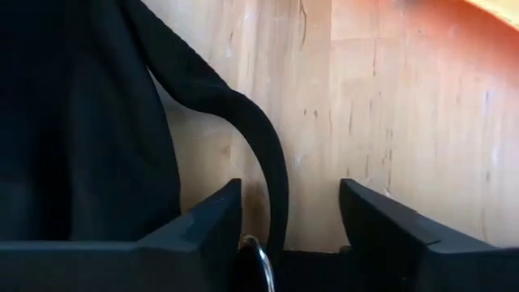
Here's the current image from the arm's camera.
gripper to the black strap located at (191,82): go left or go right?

Left, as far as I can tell.

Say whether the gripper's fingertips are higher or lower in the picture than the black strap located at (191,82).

The gripper's fingertips are lower in the picture.

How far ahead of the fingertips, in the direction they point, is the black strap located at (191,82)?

Roughly 1.2 inches.

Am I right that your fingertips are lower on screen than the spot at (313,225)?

No.

